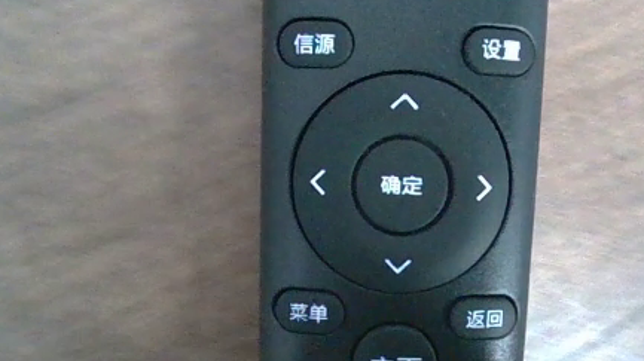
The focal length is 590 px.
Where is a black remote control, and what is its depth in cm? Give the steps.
Pixel: (406, 18)
Opposite edges: (263, 223), (532, 226)
Span in the image = sqrt((532 - 263)^2 + (226 - 223)^2) = 269 px
Actual span ≈ 3.8 cm
Depth = focal length * actual span / span in the image = 590 * 3.8 / 269 = 8.3 cm
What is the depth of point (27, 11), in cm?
8.3
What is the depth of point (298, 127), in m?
0.078
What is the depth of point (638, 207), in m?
0.116
